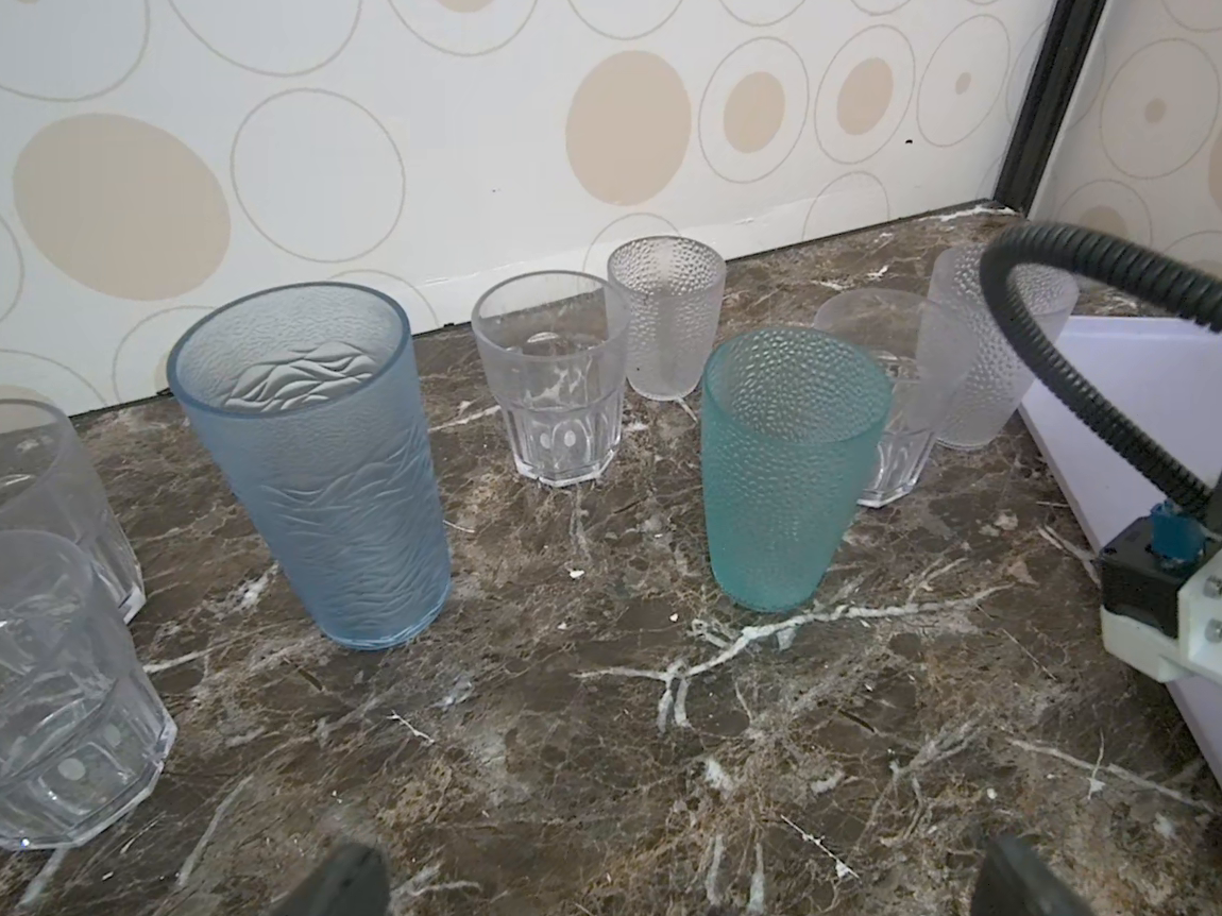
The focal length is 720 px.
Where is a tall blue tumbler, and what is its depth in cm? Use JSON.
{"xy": [295, 380], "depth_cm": 30.6}
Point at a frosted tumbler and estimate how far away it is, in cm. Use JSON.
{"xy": [664, 270], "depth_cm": 47.2}
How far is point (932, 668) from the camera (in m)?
0.337
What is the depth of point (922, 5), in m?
0.601
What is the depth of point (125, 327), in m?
0.471
